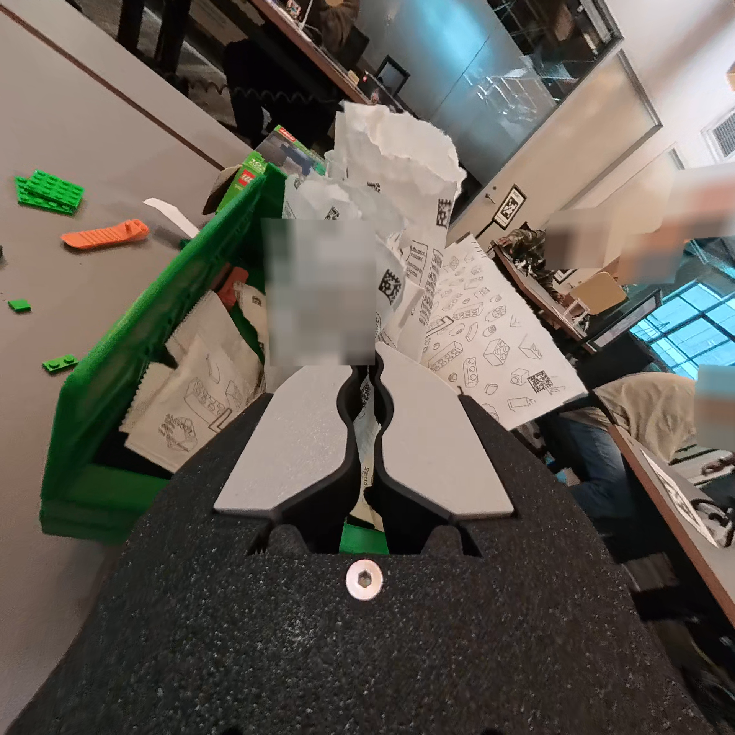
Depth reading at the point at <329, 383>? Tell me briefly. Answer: 99mm from the camera.
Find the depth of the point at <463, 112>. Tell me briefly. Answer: Close to 3144mm.
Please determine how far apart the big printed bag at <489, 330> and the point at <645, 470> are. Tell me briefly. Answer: Best guess: 1262mm.
